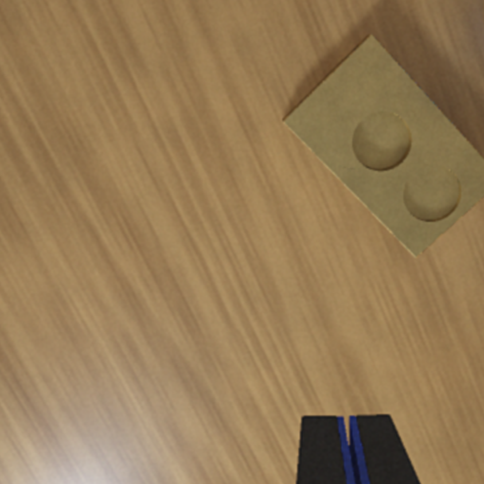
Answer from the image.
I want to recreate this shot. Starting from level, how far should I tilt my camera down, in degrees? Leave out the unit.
72

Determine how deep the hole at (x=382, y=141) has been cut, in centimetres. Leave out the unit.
0.8

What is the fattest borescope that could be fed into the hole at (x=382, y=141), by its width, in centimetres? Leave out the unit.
3.3

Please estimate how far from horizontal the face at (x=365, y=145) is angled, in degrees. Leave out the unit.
0

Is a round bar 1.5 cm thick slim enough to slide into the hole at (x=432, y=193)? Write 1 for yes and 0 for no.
1

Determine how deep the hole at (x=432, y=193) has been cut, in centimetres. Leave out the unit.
0.4

